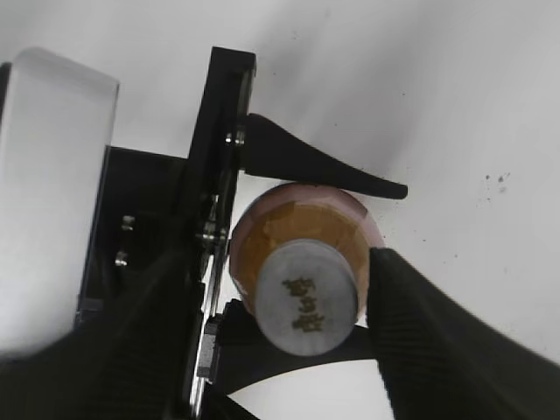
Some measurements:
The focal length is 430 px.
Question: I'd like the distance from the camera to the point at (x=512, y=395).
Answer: approx. 5.9 cm

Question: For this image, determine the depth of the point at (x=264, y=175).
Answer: approx. 16.3 cm

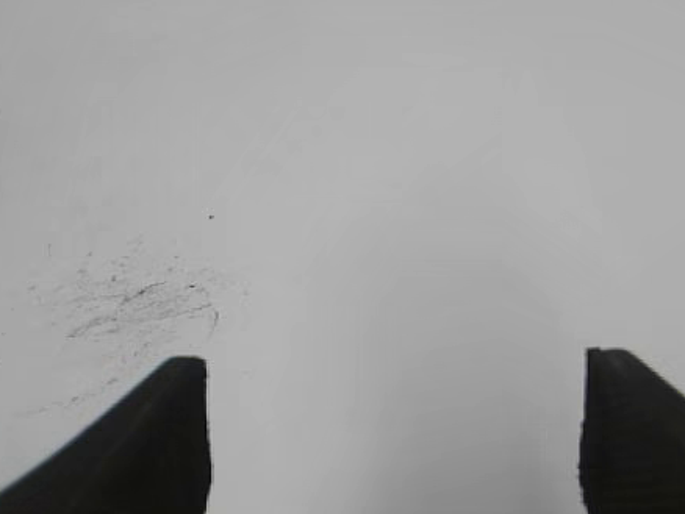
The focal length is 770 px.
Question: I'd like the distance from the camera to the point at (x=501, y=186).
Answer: approx. 43.6 cm

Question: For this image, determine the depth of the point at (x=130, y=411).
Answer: approx. 10.0 cm

